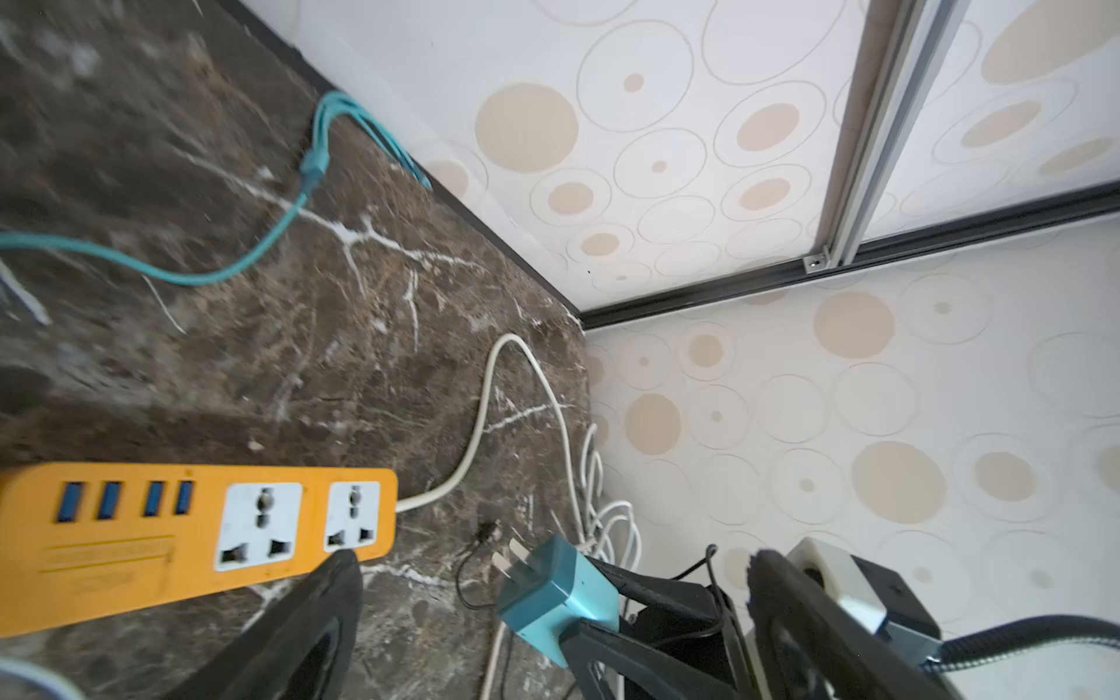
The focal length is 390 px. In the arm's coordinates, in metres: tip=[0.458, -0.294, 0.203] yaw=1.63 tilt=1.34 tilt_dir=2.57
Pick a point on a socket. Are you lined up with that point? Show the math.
Socket: pixel (353, 515)
Going straight down, the gripper lands at: (151, 569)
Offset right in the picture ≈ 0.082 m
Offset up in the picture ≈ 0.022 m
Picture right, in the arm's axes = (cos(yaw), sin(yaw)) = (cos(1.63), sin(1.63)) = (-0.059, 0.998)
Picture up, in the arm's axes = (-sin(yaw), cos(yaw)) = (-0.998, -0.059)
Move = offset right · picture right + offset up · picture up = 0.082 · (-0.059, 0.998) + 0.022 · (-0.998, -0.059) = (-0.027, 0.081) m
Goal = tip + move = (0.458, -0.294) + (-0.027, 0.081) = (0.431, -0.213) m
Length of the move = √((-0.027)² + 0.081²) = 0.085 m
Lined up (within 0.02 m)? 0.085 ≥ 0.02, so no
